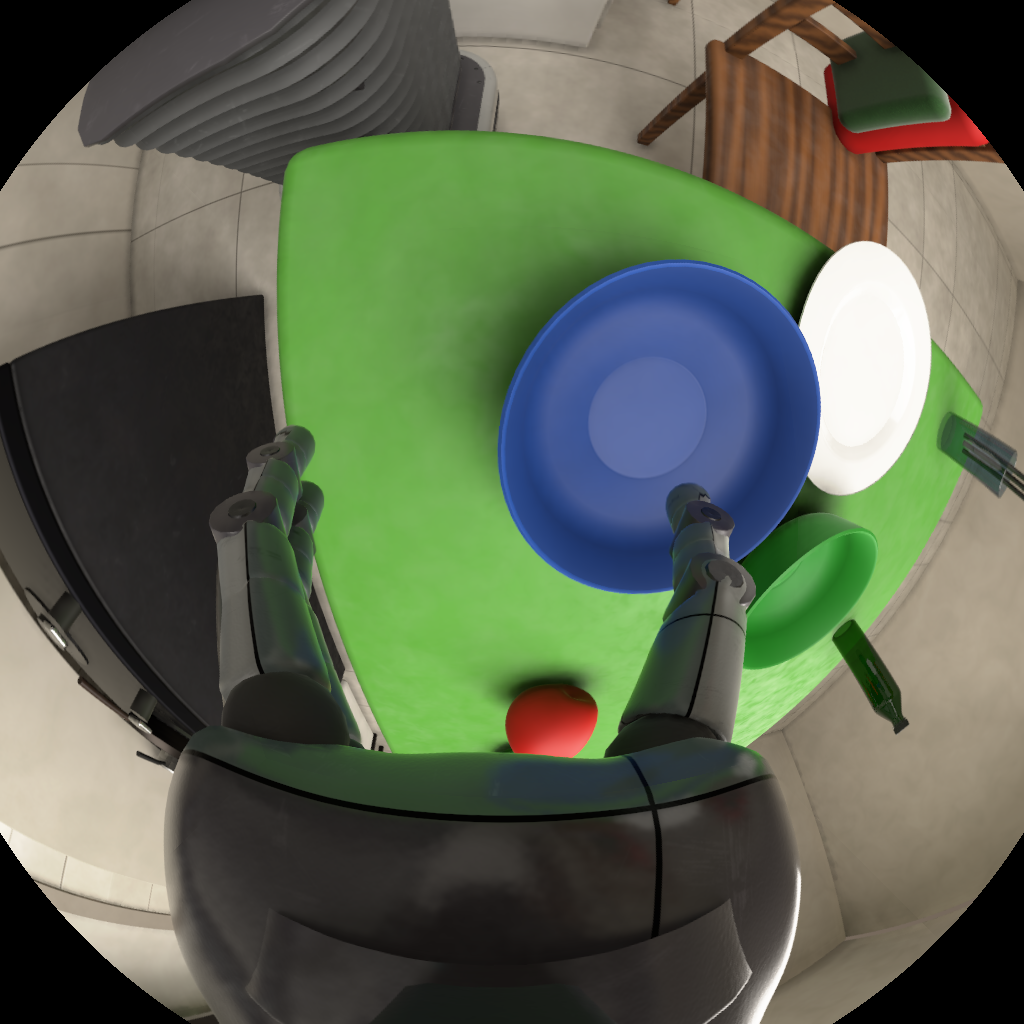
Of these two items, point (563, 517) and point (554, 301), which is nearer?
point (554, 301)

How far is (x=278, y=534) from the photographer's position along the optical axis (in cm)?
6.5

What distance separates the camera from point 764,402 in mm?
214

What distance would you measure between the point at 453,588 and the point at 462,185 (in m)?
0.33

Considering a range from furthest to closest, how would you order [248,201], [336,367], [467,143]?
1. [248,201]
2. [336,367]
3. [467,143]

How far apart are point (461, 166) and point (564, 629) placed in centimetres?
41.9

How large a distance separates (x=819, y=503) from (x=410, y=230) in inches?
17.79

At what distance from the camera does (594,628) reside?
379 mm

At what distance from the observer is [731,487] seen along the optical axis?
0.837 feet

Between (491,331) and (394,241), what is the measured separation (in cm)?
9.1

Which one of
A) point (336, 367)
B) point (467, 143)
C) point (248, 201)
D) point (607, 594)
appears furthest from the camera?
point (248, 201)

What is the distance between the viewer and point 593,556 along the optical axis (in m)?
0.26

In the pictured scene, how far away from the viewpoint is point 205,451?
2.253ft

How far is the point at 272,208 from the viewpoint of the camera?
25.17 inches

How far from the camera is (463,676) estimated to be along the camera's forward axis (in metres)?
0.42

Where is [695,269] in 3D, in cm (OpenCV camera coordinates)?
(9.2, -12.1, 13.7)

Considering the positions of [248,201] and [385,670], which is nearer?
[385,670]

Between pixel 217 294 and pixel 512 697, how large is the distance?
4.559ft

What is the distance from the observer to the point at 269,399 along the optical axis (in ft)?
3.15

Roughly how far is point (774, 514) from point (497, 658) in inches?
12.86

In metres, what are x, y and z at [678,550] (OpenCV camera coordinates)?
(0.050, 0.012, 0.102)

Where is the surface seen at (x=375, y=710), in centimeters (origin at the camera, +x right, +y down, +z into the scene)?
(-21.6, 31.4, 48.9)

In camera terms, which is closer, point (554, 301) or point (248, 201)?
point (554, 301)
